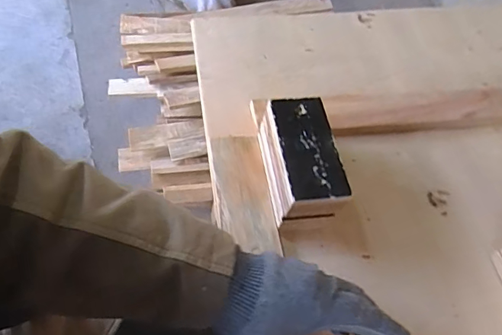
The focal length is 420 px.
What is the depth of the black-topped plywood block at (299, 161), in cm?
45.8
